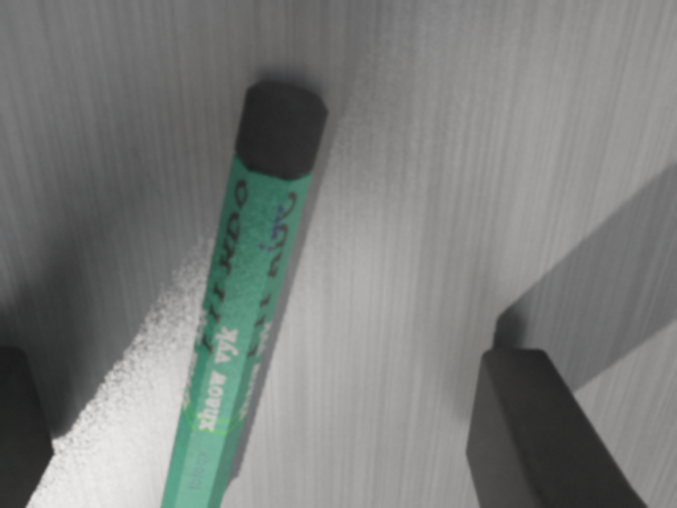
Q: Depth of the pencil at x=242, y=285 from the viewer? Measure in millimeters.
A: 73 mm
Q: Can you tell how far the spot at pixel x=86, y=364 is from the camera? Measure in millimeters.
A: 88 mm
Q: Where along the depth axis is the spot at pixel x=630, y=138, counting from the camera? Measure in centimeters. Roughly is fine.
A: 7 cm
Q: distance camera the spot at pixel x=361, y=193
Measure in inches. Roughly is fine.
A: 3 in
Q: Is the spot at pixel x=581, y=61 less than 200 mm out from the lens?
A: Yes
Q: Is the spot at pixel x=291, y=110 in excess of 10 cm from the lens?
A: No
